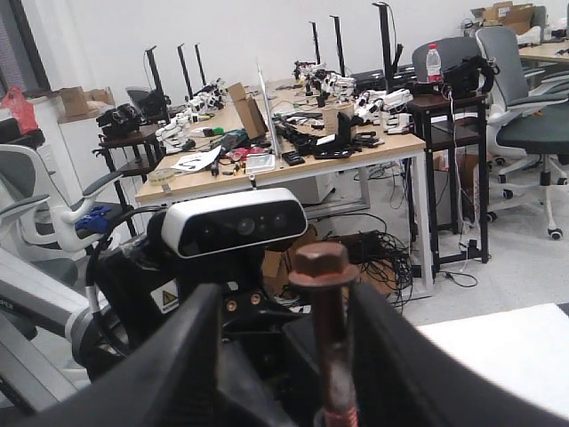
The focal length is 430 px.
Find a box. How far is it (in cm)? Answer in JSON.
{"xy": [74, 98], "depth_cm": 376.0}
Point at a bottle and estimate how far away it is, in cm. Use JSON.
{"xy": [433, 58], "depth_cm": 212.6}
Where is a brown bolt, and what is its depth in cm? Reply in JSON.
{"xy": [323, 271], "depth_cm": 11.9}
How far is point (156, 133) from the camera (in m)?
2.371
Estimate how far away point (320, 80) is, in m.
3.232
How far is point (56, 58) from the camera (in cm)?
378.3
